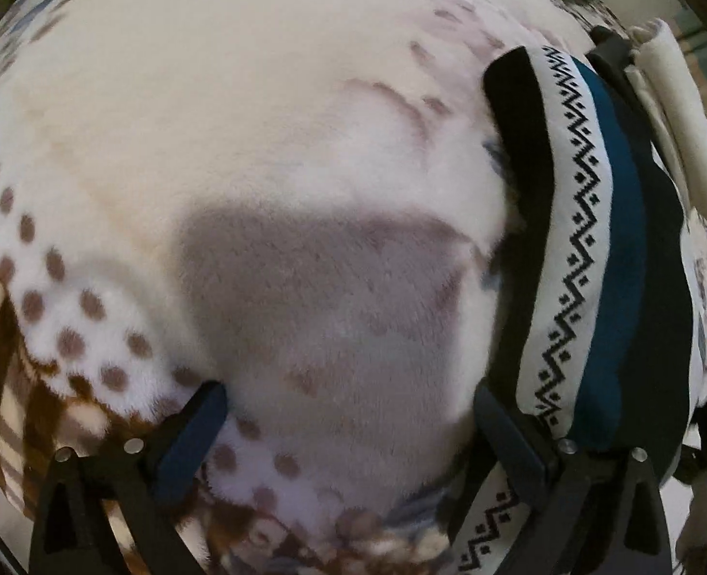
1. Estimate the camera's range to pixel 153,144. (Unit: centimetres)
I'd estimate 7.7 cm.
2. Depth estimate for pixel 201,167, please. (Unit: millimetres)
82 mm or so.
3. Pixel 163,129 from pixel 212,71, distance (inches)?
About 1.2 in, straight-line.
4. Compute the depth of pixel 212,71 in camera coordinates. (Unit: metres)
Its depth is about 0.084 m.
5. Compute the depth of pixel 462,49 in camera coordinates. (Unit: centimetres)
The camera is 10.2 cm from pixel 462,49.
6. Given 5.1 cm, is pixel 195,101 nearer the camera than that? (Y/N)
N
